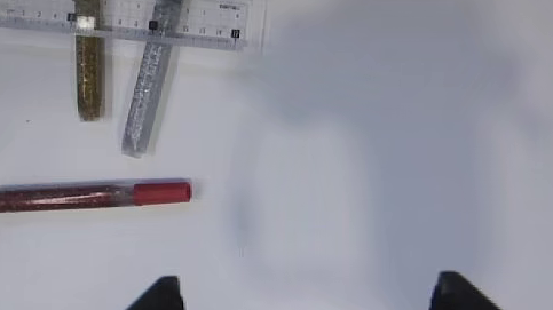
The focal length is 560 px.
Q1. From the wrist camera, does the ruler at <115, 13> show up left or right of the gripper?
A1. left

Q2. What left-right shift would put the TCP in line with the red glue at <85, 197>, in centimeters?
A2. 13 centimeters left

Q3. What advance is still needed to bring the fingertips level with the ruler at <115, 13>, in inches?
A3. about 10 inches

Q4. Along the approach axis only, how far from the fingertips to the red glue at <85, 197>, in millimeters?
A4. about 214 millimeters

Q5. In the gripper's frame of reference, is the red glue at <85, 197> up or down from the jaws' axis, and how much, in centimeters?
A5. 8 centimeters down

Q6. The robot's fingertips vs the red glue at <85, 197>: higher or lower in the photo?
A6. lower

